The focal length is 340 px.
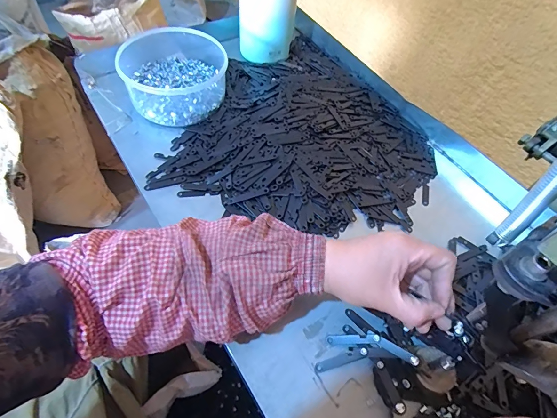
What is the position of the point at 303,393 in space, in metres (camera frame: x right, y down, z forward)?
(0.023, 0.169, 0.313)

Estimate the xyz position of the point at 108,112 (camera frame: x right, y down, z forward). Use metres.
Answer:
(-0.250, -0.142, 0.501)

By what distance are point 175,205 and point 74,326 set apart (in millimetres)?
189

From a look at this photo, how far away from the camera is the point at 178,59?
55.1 cm

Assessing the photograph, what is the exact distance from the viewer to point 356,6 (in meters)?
1.46

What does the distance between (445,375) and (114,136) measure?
1.615 feet

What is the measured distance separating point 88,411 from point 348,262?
0.37 metres

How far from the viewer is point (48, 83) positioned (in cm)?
96.4

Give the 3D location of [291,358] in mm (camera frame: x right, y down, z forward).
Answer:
(13, 145, 328)

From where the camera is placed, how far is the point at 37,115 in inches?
38.14

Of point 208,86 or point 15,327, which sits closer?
point 15,327

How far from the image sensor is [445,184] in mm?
471

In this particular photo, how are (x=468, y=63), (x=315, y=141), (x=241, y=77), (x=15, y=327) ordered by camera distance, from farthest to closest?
(x=468, y=63)
(x=241, y=77)
(x=315, y=141)
(x=15, y=327)

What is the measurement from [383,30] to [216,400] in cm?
144.4

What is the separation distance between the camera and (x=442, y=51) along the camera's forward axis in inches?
47.80

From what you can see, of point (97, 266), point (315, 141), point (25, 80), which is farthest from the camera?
point (25, 80)

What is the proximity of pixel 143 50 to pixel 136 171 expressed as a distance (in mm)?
197

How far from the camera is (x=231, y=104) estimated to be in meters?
0.52

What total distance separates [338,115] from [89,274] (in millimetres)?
384

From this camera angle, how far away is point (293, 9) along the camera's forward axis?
531 millimetres

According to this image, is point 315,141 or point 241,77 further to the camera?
point 241,77

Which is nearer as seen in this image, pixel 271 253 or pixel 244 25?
pixel 271 253

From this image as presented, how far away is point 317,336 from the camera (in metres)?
0.34
